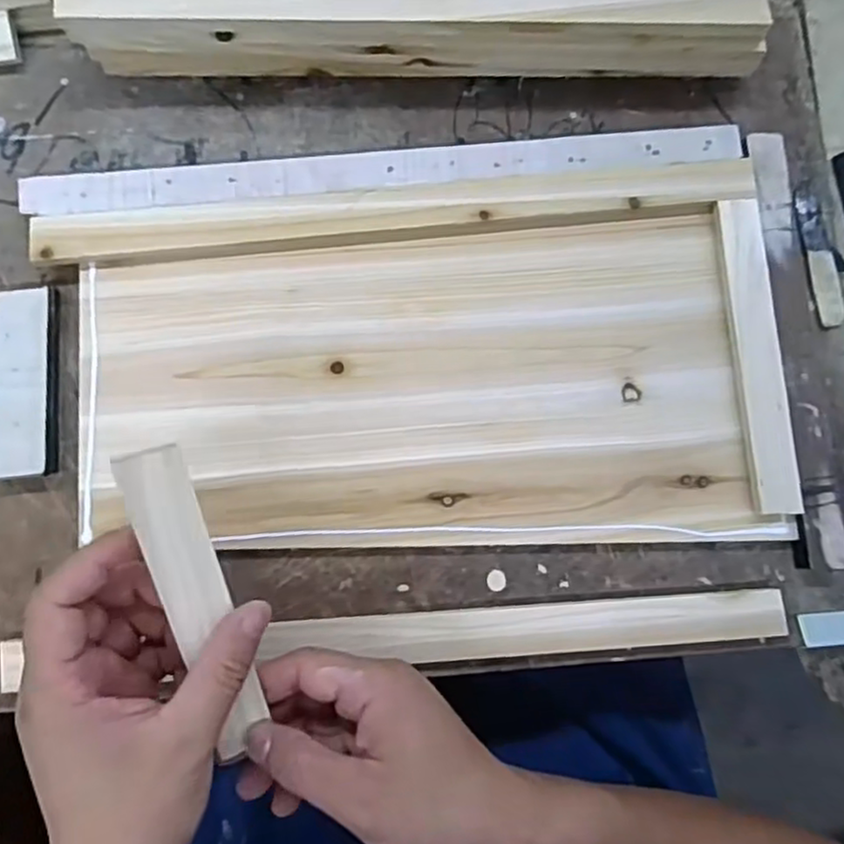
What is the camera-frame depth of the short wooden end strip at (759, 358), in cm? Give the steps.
Edges: (733, 199), (781, 514)
Actual size across the view ≈ 20.2 cm
Size in the image = √((781 − 733)² + (514 − 199)²) = 319 px
Focal length ≈ 680 px
Distance = focal length × actual size ÷ size in the image = 680 × 20.2 ÷ 319 = 43.1 cm
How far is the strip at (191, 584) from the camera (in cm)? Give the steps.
Edges: (139, 451), (244, 756)
Actual size across the view ≈ 14.5 cm
Size in the image = √((244 − 139)² + (756 − 451)²) = 323 px
Distance = focal length × actual size ÷ size in the image = 680 × 14.5 ÷ 323 = 30.5 cm
